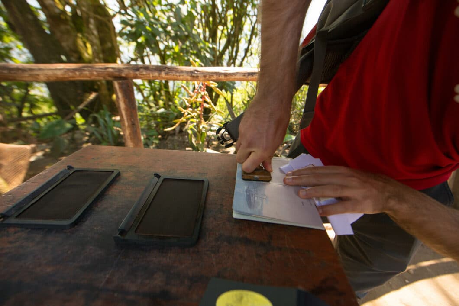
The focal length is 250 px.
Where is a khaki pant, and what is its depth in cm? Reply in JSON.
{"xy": [380, 246], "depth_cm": 50.5}
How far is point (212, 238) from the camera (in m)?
0.33
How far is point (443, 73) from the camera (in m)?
0.34
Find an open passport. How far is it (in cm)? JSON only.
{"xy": [286, 199], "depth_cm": 38.3}
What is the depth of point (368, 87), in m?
0.41
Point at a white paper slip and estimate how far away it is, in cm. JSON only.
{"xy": [334, 219], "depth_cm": 37.0}
